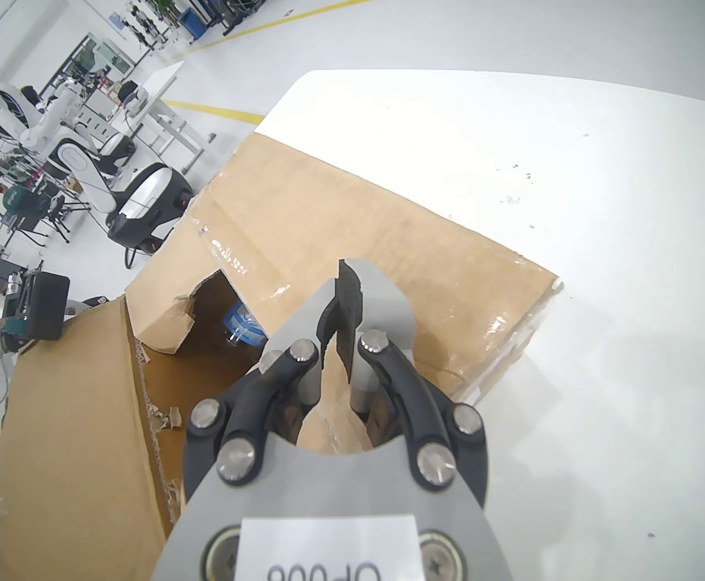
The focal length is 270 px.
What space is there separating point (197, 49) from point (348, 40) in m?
4.185

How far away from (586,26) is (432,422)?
5.775ft

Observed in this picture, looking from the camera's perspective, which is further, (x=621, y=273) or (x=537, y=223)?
(x=537, y=223)

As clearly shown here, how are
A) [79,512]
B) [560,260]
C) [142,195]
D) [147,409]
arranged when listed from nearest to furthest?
1. [79,512]
2. [147,409]
3. [560,260]
4. [142,195]

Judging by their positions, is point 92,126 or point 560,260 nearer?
point 560,260

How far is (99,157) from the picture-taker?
10.458 ft

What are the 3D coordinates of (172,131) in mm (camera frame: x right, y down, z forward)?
(-1433, -1298, 2167)

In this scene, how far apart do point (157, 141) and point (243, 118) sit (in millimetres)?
1573

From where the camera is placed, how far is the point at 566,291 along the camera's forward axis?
0.222 m

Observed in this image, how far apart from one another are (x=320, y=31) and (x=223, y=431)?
121.90 inches

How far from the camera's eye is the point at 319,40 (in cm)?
211.3

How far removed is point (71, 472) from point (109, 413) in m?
0.040

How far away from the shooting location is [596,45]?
2.930 feet

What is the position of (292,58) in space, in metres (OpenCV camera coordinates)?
(-0.437, -2.010, 2.237)

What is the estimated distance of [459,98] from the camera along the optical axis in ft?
1.191

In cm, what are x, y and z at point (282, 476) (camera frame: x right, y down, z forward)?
(-1.3, 4.1, 5.5)

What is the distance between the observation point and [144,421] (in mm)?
179

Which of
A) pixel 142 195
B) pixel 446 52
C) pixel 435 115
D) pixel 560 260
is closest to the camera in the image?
pixel 560 260

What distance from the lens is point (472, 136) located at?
1.077ft

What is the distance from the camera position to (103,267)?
244.5cm

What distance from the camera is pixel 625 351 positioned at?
187 mm

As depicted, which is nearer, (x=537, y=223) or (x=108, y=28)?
(x=537, y=223)

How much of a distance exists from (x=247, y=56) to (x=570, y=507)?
160.10 inches
